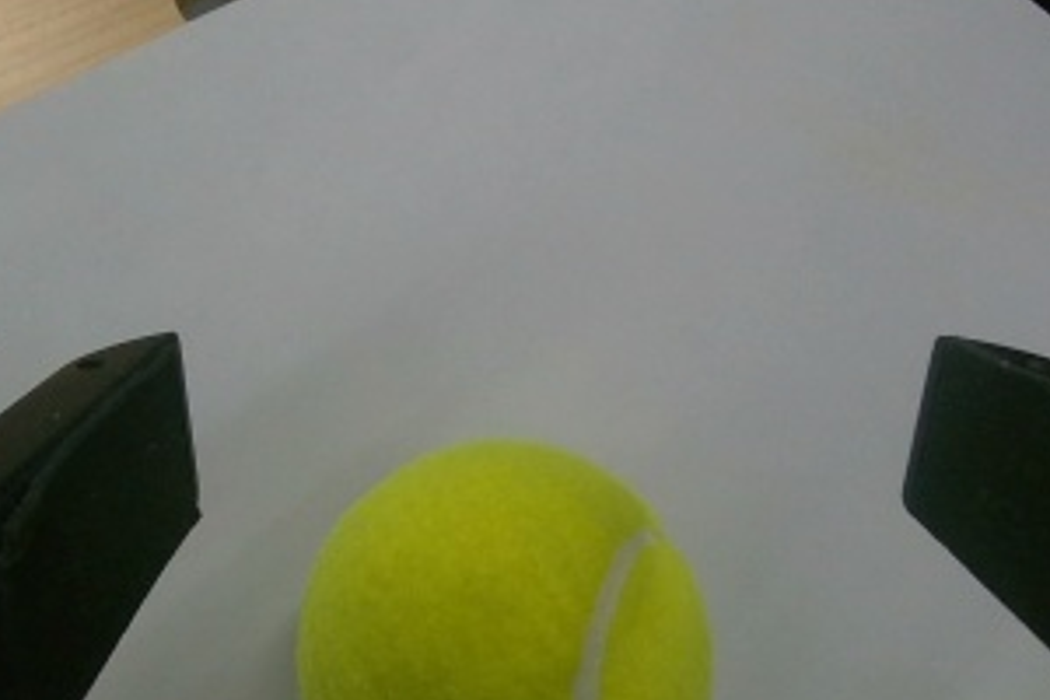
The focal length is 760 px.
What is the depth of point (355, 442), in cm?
16.9
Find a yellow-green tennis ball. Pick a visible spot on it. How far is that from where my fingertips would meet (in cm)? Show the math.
Where the fingertips would meet: at (537, 367), depth: about 11.2 cm
Yellow-green tennis ball: at (509, 638), depth: about 9.6 cm
Forward = object depth - fingertip depth = 9.6 - 11.2 = -1.6 cm
Right of the fingertips: about -0.5 cm
Down from the fingertips: about 3.4 cm
Straight-line distance = sqrt(forward^2 + right^2 + down^2) = sqrt((-1.6)^2 + (-0.5)^2 + 3.4^2) = 3.8 cm
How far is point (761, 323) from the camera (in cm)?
20.6
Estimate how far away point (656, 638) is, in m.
0.102
